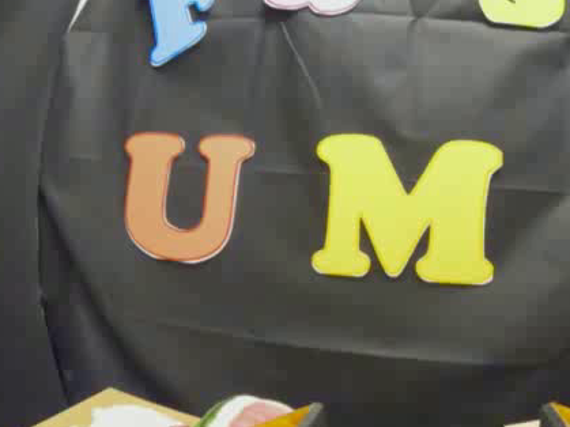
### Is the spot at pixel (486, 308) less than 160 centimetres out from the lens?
Yes.

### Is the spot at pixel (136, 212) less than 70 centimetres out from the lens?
No.

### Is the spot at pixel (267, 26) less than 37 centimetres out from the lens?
No.

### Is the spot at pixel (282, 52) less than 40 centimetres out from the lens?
No.

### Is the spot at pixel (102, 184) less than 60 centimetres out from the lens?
No.

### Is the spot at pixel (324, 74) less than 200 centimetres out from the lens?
Yes.

